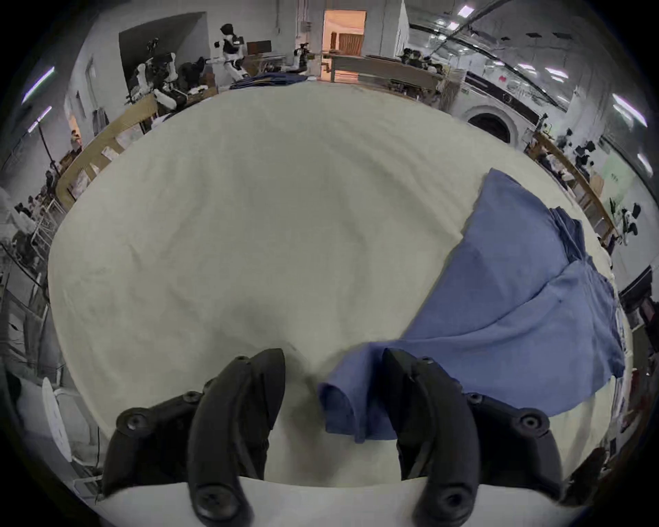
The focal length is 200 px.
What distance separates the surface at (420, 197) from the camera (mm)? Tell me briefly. Looking through the camera, the surface at (420, 197) is about 184 mm away.
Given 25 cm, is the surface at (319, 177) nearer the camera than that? Yes.
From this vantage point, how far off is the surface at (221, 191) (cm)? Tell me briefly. The distance from the camera to the surface at (221, 191) is 17.1 cm.
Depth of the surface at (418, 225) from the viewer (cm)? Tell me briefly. Looking through the camera, the surface at (418, 225) is about 16.2 cm away.
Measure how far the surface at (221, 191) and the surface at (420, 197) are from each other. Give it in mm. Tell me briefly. The surface at (221, 191) and the surface at (420, 197) sit about 206 mm from each other.
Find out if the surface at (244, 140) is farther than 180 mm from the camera Yes.
